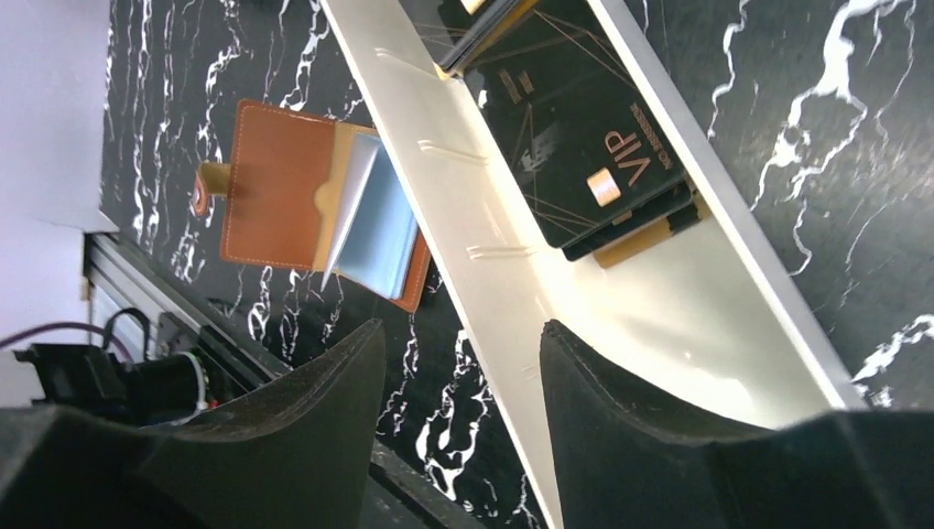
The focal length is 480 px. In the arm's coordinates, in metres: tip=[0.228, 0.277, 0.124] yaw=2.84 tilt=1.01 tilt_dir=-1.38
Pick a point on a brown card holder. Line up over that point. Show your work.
Brown card holder: pixel (280, 182)
Going straight down, the gripper lands at: (592, 300)
Offset right in the picture ≈ -0.191 m
Offset up in the picture ≈ 0.071 m
Picture right, in the arm's axes = (cos(yaw), sin(yaw)) = (cos(2.84), sin(2.84)) = (-0.955, 0.297)
Picture up, in the arm's axes = (-sin(yaw), cos(yaw)) = (-0.297, -0.955)
Move = offset right × picture right + offset up × picture up = -0.191 × (-0.955, 0.297) + 0.071 × (-0.297, -0.955) = (0.161, -0.125) m
New position = tip + move = (0.228, 0.277) + (0.161, -0.125) = (0.389, 0.152) m
Distance to move = √(0.161² + (-0.125)²) = 0.204 m
Lined up before moving (within 0.02 m)? 0.204 ≥ 0.02, so no
